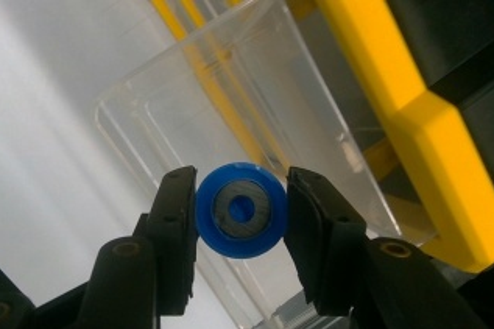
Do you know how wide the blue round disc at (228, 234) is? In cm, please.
2.4 cm
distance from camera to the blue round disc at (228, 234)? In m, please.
0.090 m
